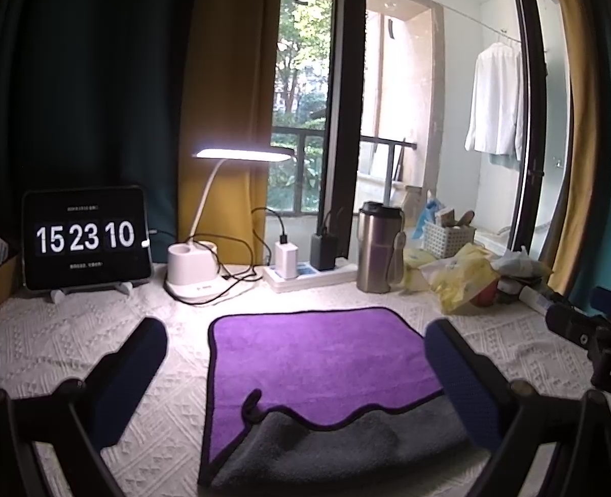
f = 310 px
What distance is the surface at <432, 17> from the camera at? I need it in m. 1.829 m
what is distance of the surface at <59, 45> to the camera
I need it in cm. 34.1 cm
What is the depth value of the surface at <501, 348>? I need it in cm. 38.7 cm
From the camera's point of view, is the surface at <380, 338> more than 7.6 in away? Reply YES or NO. YES
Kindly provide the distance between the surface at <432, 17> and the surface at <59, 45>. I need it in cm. 257.1 cm
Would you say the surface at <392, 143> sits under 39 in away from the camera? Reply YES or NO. NO
